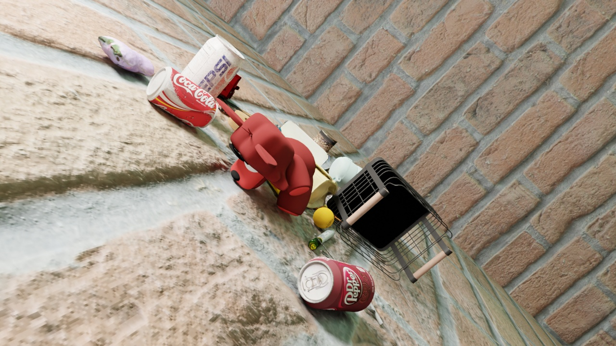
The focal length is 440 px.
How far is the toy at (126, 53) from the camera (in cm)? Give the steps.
Edge pixels: (97, 38), (154, 74)
Real size ≈ 11.0 cm
Size in pixels = √((154 - 97)² + (74 - 38)²) = 67 px
Depth = focal length × real size / size in pixels = 440 × 11.0 / 67 = 72.2 cm
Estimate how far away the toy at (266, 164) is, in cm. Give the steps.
Edge pixels: (217, 98), (300, 214)
Real size ≈ 23.2 cm
Size in pixels = √((300 - 217)² + (214 - 98)²) = 143 px
Depth = focal length × real size / size in pixels = 440 × 23.2 / 143 = 71.4 cm
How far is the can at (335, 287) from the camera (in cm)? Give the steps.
Edge pixels: (296, 284), (374, 284)
Real size ≈ 10.3 cm
Size in pixels = 374 - 296 = 78 px
Depth = focal length × real size / size in pixels = 440 × 10.3 / 78 = 58.1 cm
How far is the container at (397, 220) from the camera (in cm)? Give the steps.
Edge pixels: (347, 181), (430, 268)
Real size ≈ 25.3 cm
Size in pixels = √((430 - 347)² + (268 - 181)²) = 120 px
Depth = focal length × real size / size in pixels = 440 × 25.3 / 120 = 92.8 cm
